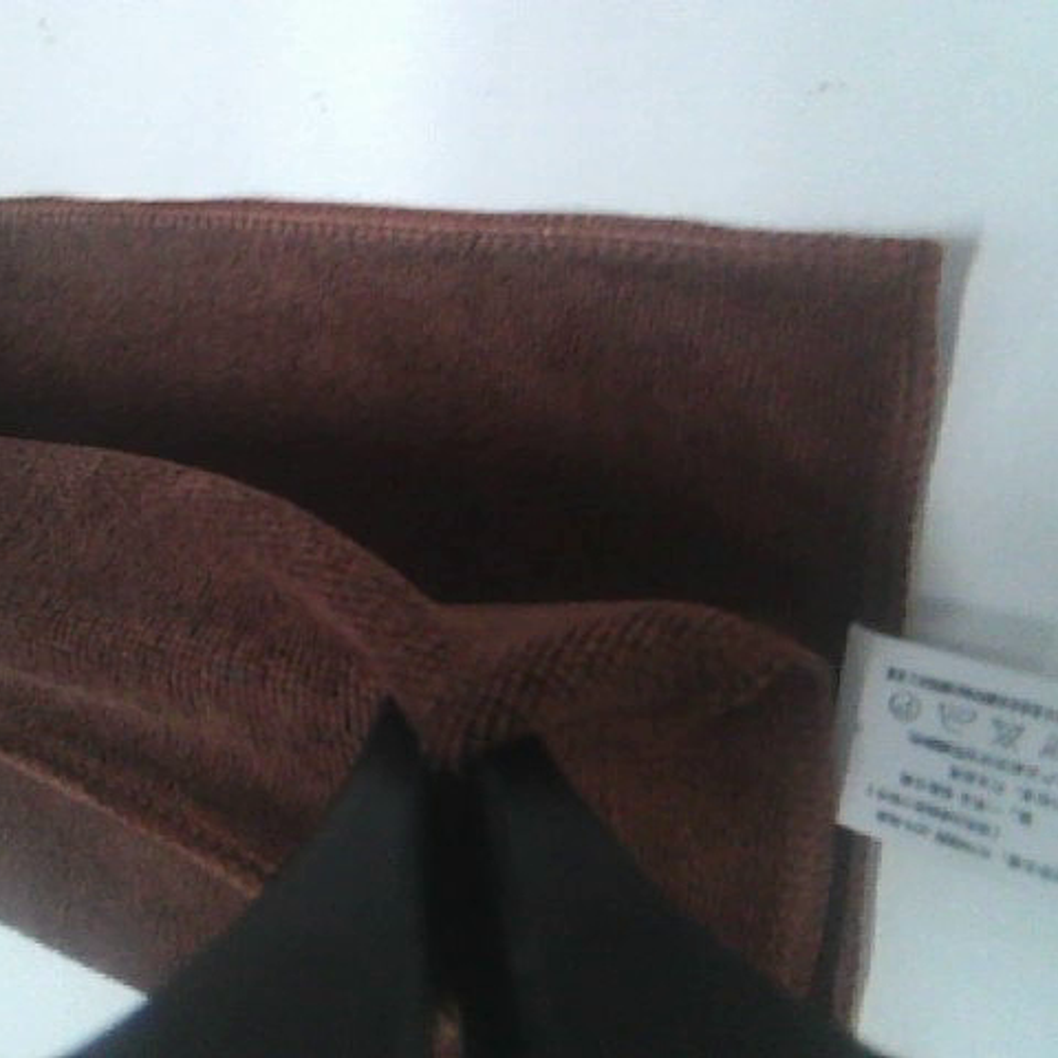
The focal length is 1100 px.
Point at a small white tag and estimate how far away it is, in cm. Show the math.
Location: (977, 759)
Edge pixels: (938, 850), (988, 667)
Apparent size = √((988 - 938)² + (850 - 667)²) = 190 px
Actual size ≈ 2.7 cm
Depth = focal length · actual size / apparent size = 1100 · 2.7 / 190 = 15.6 cm
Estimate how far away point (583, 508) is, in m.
0.179
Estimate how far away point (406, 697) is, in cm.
10.9
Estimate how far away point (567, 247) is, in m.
0.180
